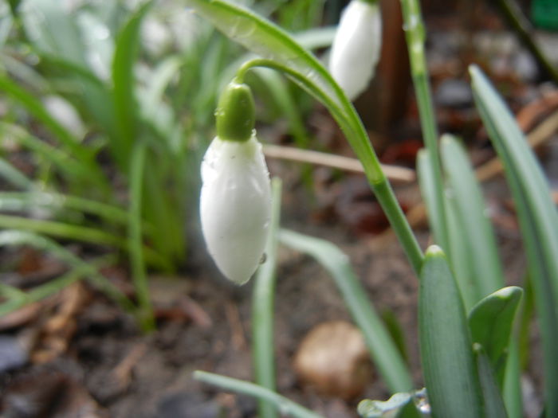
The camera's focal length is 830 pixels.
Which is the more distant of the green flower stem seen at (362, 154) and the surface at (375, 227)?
The farther one is the surface at (375, 227).

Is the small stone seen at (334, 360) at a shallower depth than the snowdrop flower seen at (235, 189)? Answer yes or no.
No

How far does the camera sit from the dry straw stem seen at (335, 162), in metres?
That's 0.221 m.

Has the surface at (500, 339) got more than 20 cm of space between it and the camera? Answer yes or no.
No

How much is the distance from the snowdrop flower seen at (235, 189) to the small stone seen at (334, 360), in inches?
3.2 in or so.

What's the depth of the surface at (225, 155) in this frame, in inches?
The surface at (225, 155) sits about 4.7 in away.

